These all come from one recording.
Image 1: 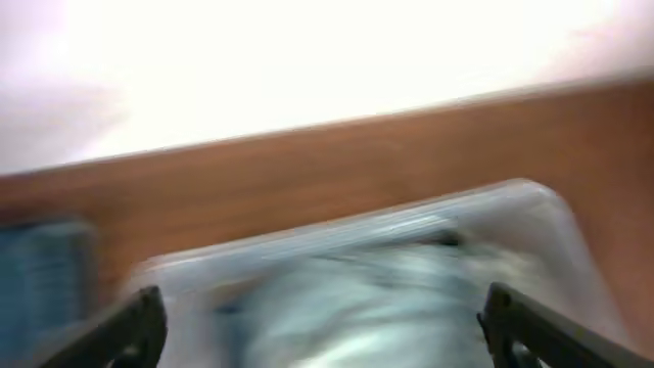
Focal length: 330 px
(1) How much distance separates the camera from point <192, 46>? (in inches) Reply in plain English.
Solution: Estimated at 11.5in.
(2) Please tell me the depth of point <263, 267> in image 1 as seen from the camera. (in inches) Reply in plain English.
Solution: I'd estimate 15.1in.
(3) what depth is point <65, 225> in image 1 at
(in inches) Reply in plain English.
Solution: Approximately 14.7in.
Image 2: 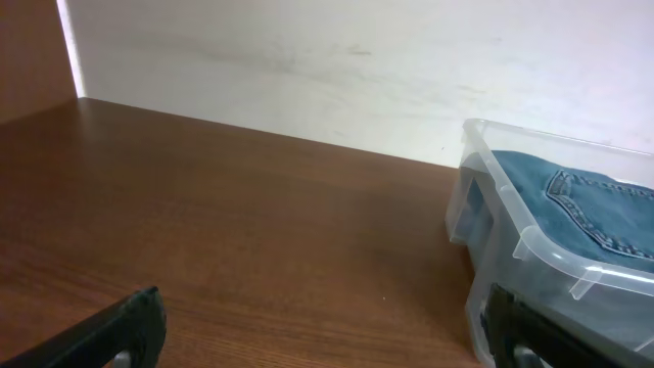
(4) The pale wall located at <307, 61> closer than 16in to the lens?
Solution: No.
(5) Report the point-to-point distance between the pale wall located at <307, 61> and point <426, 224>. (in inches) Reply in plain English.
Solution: It's about 13.4in.
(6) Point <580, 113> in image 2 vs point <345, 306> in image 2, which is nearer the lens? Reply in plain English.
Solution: That would be point <345, 306> in image 2.
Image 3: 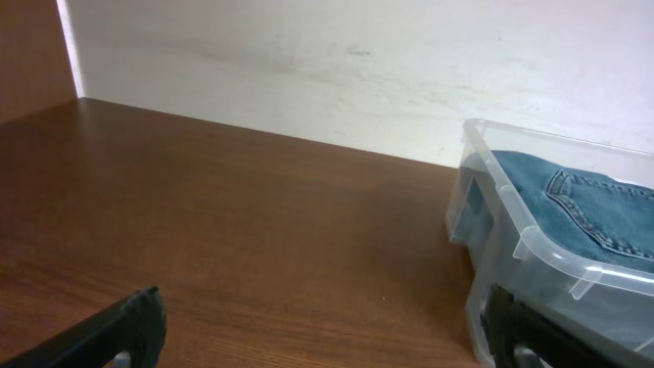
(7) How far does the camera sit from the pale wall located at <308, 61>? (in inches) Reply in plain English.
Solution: Somewhere near 22.7in.
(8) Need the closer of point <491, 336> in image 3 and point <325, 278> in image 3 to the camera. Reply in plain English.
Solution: Closer: point <491, 336> in image 3
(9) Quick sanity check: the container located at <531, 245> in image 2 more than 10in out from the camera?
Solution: No.
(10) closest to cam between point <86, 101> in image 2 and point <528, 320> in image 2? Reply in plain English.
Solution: Point <528, 320> in image 2 is closer to the camera.
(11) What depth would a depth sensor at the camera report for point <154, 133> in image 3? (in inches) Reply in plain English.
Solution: I'd say 22.5in.
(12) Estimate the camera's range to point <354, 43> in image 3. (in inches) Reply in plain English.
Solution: It's roughly 21.7in from the lens.
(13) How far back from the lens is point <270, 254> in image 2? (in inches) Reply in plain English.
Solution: That's 14.1in.
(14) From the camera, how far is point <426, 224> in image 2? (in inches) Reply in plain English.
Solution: It's roughly 17.8in from the lens.
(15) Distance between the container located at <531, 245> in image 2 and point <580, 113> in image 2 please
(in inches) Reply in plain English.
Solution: Estimated: 19.0in.
